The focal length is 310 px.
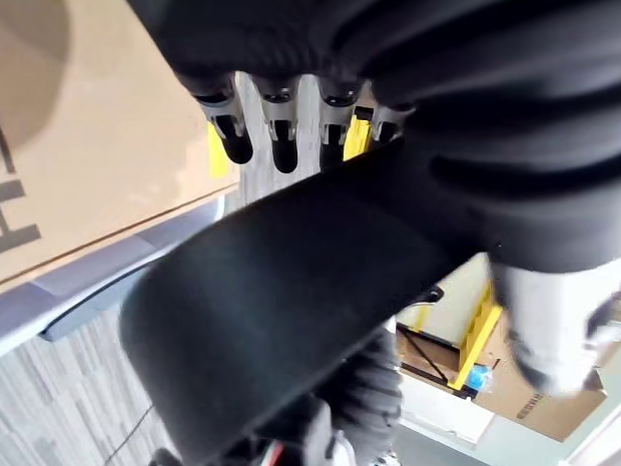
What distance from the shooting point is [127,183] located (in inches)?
13.50

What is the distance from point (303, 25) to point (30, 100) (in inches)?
11.04

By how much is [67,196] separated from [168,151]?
12.3 centimetres

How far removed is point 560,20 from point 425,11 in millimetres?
19

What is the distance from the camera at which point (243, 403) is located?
0.319ft

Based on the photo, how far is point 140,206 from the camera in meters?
0.367

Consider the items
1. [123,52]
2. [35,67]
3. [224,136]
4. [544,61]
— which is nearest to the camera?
[544,61]

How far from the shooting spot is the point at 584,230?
63mm

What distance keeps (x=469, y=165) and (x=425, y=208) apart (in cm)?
3.8

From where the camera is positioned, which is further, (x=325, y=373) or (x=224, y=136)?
(x=224, y=136)

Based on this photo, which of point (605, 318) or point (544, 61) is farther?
point (605, 318)

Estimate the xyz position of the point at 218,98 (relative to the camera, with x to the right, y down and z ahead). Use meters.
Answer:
(-0.034, -0.050, 0.121)

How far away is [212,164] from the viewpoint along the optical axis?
18.18 inches

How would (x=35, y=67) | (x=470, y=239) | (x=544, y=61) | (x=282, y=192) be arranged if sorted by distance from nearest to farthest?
(x=544, y=61)
(x=470, y=239)
(x=282, y=192)
(x=35, y=67)

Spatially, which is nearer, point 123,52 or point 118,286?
point 123,52

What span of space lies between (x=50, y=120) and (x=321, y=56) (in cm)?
28.7

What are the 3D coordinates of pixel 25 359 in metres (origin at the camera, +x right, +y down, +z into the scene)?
(-0.721, 0.320, 0.784)

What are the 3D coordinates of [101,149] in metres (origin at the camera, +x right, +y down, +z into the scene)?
(-0.199, -0.078, 0.307)

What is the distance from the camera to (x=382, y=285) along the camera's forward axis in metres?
0.102

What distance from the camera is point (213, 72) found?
9.5 centimetres

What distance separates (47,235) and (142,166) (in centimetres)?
11.4

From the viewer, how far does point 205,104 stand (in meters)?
0.127

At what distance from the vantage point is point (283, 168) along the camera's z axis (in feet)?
0.674
